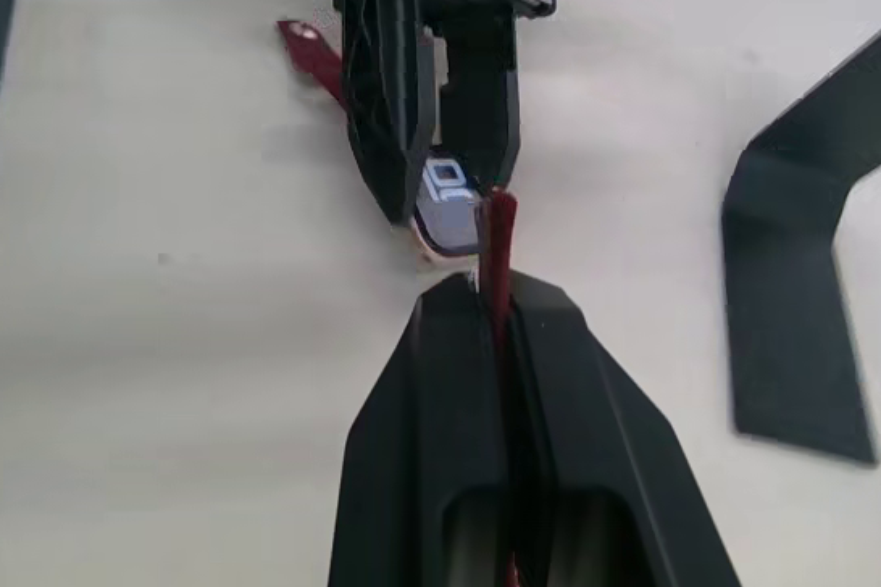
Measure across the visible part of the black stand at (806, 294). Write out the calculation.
Actual size ≈ 13.4 cm
Edge pixels: (782, 441), (844, 65)
Size in the image = √((844 - 782)² + (441 - 65)²) = 381 px
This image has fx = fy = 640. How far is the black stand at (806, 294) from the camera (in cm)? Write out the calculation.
Distance = focal length · actual size / size in the image = 640 · 13.4 / 381 = 22.5 cm
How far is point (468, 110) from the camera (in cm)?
22.0
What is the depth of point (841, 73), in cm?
22.5
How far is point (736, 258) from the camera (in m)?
0.24
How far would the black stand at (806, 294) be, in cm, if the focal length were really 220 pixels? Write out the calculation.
Distance = focal length · actual size / size in the image = 220 · 13.4 / 381 = 7.7 cm
